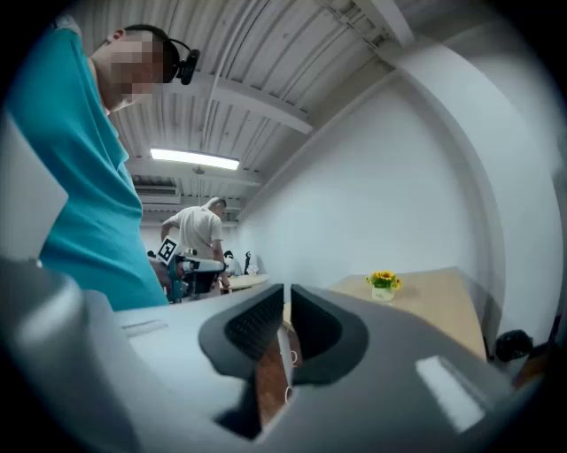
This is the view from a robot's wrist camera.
The depth of the spot at (186, 202) is one hundred forty inches.
The Euclidean distance from the spot at (195, 186) to the spot at (355, 280) measures one hundred fifty-nine inches.
The picture puts the spot at (188, 120) at a depth of fifty-four inches.
Seen from the camera, the spot at (391, 274) lies at a depth of twenty-two inches.
